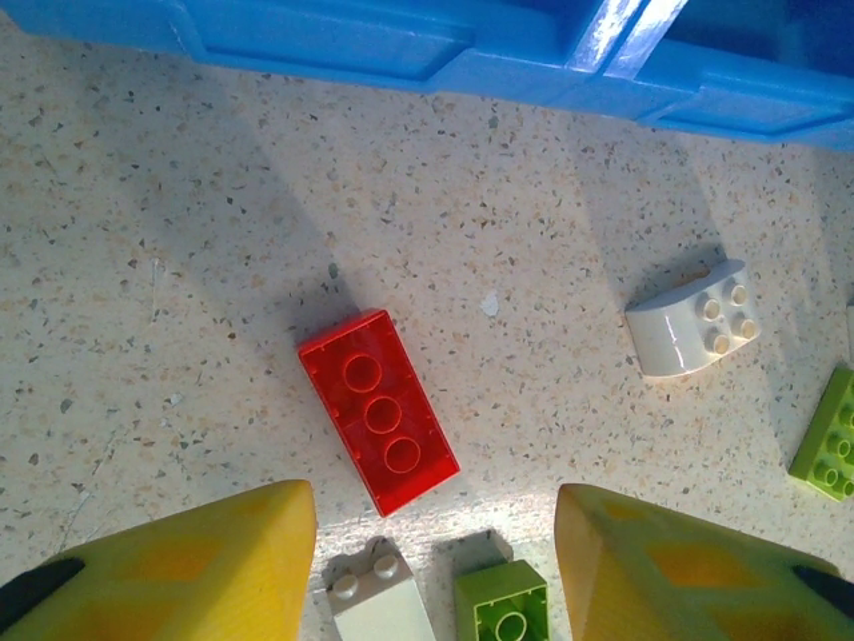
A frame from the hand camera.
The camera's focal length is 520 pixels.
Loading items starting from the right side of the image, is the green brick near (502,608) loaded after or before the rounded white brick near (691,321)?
After
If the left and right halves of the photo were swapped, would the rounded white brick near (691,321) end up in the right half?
No
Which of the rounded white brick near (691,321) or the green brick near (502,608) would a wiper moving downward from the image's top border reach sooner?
The rounded white brick
